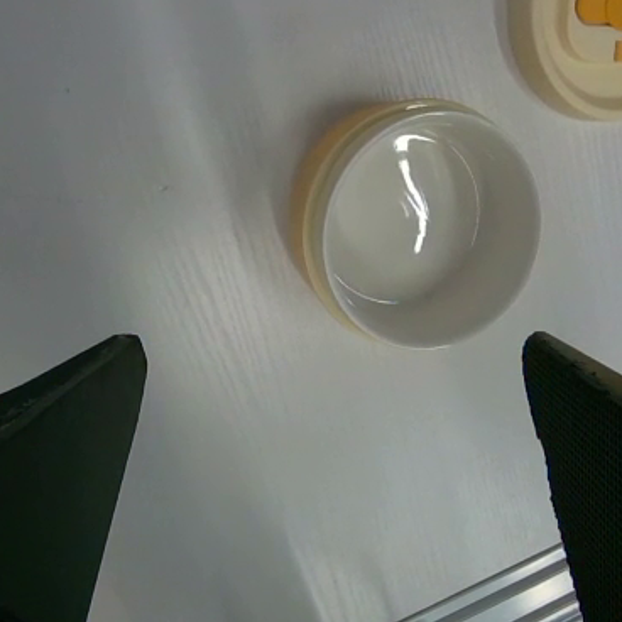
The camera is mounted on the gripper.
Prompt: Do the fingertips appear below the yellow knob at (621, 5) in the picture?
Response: Yes.

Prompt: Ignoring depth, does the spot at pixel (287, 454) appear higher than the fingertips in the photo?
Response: No.

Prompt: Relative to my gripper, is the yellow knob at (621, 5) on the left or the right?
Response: Right.

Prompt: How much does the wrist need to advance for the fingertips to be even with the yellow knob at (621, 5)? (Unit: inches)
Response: 9.4 in.

